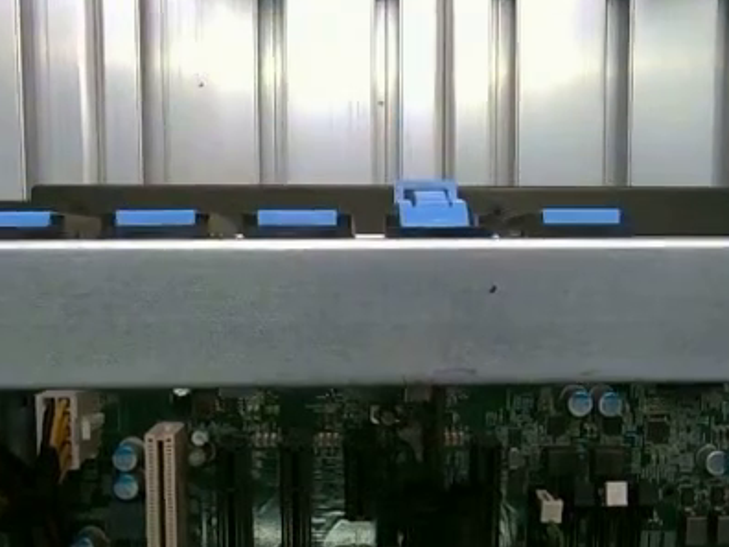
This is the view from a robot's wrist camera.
- the point at (94, 39) distance from lens: 25.1 cm
- distance from the point at (518, 295) to the point at (94, 39): 21.7 cm
- the point at (518, 295) distance to camera: 8.3 cm
- the point at (418, 430) z-depth: 23.5 cm
